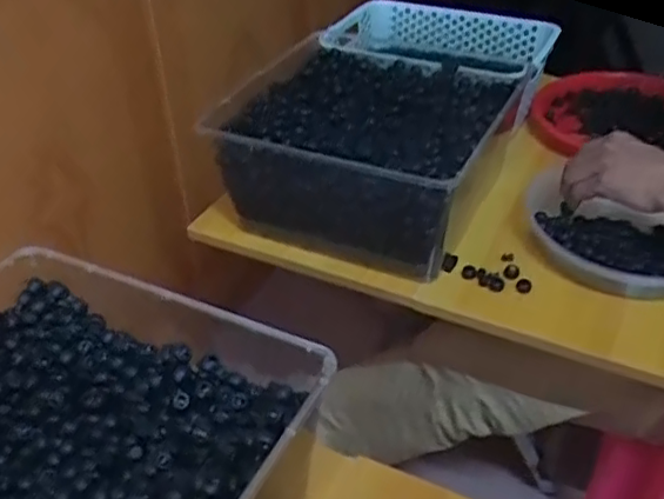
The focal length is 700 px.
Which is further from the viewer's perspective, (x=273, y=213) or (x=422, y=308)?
(x=273, y=213)

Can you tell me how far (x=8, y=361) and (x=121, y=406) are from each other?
0.309 feet

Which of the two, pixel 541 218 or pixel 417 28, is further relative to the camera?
pixel 417 28

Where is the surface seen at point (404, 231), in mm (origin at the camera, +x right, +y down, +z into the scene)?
(74, -19, 716)

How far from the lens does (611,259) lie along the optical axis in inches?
29.40

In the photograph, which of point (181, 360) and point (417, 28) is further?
point (417, 28)

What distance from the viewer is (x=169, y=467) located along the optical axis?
46.2 cm

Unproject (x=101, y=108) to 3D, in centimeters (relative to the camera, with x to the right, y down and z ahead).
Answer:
(-35.0, -21.3, 106.9)

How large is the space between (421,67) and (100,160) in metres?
0.551

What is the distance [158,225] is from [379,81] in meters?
0.526

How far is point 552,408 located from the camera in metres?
0.801

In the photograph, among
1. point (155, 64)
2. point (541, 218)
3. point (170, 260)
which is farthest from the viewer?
point (170, 260)

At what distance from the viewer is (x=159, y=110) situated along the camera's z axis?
3.517 feet

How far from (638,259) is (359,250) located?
0.296m

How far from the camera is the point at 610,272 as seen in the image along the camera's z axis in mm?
716

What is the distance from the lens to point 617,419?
77.7 centimetres

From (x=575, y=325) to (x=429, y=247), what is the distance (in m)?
0.190

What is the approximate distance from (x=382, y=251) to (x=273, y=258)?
13.0 cm

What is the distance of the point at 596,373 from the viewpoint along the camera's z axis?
2.304 ft

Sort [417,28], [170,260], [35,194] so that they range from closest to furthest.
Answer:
[35,194]
[417,28]
[170,260]

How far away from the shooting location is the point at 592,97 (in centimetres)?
112.4

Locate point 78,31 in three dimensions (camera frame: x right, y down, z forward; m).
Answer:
(-0.364, -0.313, 1.009)

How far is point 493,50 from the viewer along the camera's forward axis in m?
1.009
